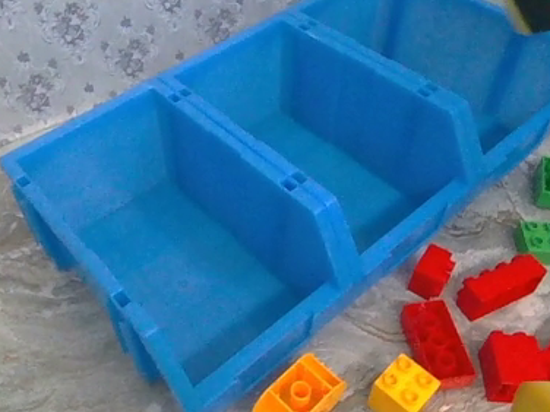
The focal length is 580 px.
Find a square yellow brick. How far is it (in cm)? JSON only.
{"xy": [405, 384], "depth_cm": 38.3}
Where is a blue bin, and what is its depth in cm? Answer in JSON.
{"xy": [227, 202], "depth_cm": 49.0}
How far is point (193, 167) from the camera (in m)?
0.51
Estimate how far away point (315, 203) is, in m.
0.40
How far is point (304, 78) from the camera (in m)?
0.57
